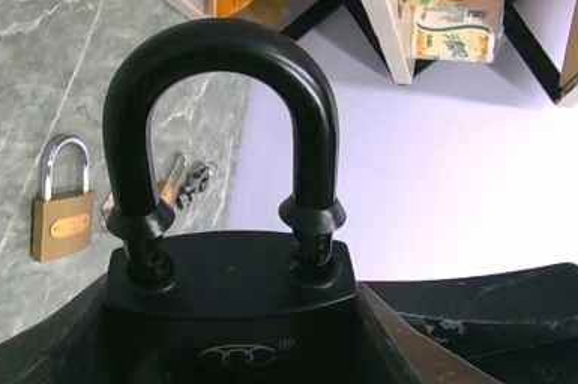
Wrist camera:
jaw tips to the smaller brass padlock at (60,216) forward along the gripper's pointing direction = 22.1 cm
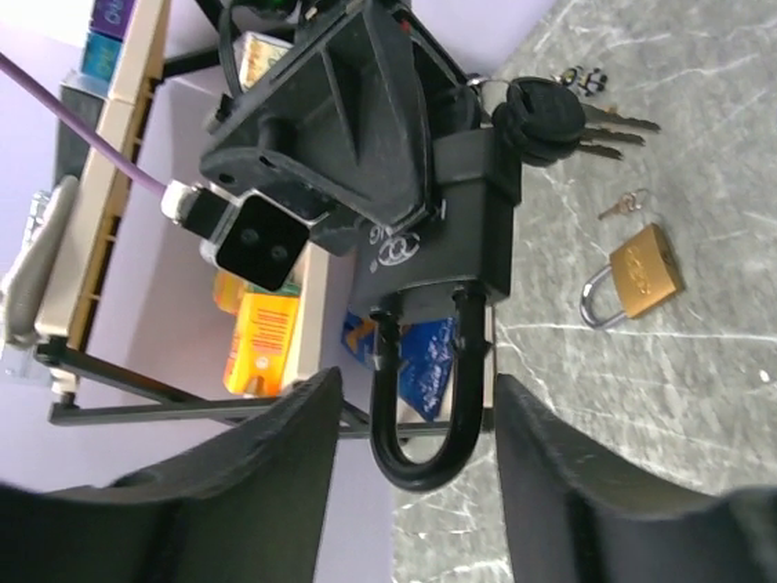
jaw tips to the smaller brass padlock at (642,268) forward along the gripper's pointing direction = 23.7 cm
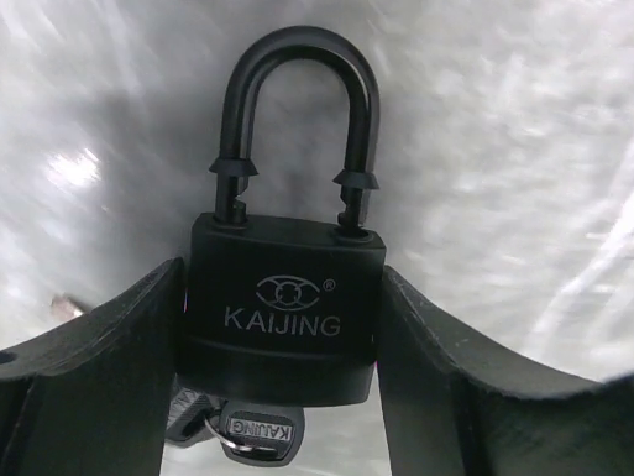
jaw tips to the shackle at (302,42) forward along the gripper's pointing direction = 2.8 cm
